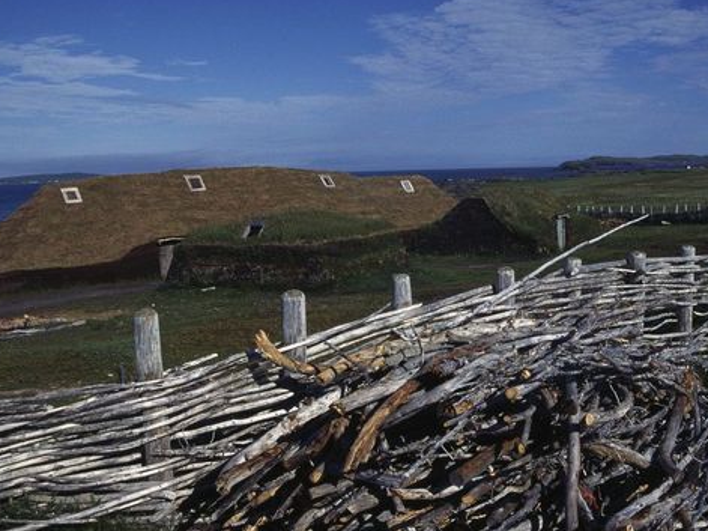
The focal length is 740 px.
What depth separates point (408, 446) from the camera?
4.73 metres

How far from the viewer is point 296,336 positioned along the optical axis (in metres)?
5.78

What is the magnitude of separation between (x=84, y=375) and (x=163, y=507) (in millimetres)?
5631

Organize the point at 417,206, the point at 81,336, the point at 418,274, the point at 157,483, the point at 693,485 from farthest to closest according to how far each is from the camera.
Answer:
1. the point at 417,206
2. the point at 418,274
3. the point at 81,336
4. the point at 157,483
5. the point at 693,485

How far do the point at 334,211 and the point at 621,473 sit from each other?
19943 millimetres

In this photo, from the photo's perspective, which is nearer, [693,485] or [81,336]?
[693,485]

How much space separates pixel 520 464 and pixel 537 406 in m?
0.44

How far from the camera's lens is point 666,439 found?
471 cm

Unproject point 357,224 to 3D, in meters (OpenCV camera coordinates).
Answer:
(0.10, -1.14, 20.71)

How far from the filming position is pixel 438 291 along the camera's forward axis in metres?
15.5

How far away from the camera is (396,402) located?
4881mm

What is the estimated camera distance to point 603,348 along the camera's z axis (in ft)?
17.5

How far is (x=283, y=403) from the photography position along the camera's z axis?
570cm

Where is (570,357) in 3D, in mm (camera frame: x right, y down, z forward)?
(1538, 653, 5140)

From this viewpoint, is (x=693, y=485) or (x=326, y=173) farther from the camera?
(x=326, y=173)

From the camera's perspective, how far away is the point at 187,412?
5513 millimetres

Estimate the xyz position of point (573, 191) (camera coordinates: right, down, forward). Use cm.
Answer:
(1841, -617, 6033)

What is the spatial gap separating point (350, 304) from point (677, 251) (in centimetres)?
900

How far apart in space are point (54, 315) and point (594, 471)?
1547cm

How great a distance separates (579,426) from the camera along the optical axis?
4.58 metres

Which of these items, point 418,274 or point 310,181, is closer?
point 418,274

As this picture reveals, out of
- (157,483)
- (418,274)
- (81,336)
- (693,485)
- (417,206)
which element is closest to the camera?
(693,485)

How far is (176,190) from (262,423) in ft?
71.8
